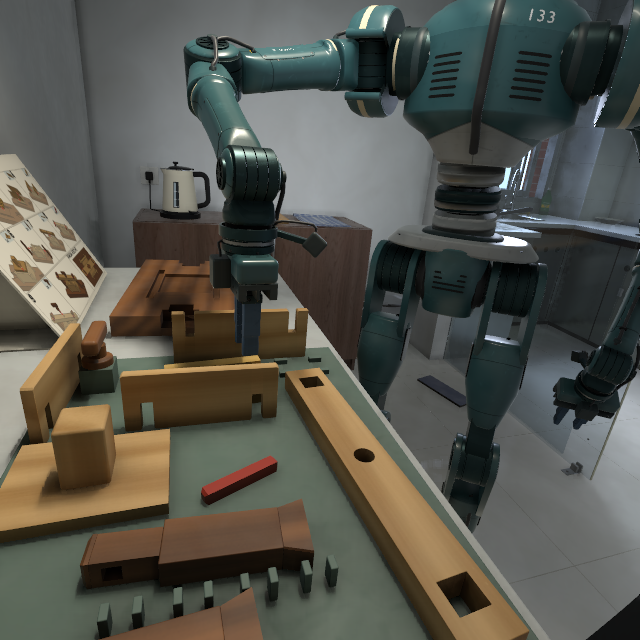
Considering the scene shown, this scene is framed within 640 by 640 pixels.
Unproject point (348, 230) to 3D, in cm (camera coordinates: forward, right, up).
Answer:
(202.9, 13.9, 43.7)

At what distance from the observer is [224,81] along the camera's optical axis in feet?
1.88

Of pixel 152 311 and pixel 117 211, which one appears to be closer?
pixel 152 311

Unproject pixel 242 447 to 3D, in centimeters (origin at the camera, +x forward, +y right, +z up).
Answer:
(45.4, -8.5, -13.9)

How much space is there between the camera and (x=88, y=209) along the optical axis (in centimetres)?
186.4

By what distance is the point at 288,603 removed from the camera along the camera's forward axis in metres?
0.30

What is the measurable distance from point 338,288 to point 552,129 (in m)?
1.47

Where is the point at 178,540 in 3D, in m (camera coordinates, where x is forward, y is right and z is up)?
(0.313, -0.107, -0.166)

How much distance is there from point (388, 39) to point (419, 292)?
0.48 metres

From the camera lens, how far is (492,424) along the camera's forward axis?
893 mm

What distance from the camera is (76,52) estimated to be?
5.740 ft

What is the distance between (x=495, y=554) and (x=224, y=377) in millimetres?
1252

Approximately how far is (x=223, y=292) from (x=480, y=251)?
0.51m

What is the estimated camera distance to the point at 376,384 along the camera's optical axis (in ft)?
3.20

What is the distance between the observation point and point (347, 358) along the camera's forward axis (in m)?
2.31

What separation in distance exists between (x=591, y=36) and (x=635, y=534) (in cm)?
155.8

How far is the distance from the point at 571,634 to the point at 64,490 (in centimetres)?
132.9

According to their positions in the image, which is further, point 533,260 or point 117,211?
point 117,211

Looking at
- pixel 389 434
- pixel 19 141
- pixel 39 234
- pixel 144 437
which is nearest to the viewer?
pixel 144 437

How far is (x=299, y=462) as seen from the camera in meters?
0.44

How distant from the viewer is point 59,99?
1484 millimetres

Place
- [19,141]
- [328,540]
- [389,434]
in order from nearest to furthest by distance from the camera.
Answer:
1. [328,540]
2. [389,434]
3. [19,141]

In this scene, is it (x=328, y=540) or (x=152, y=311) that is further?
(x=152, y=311)
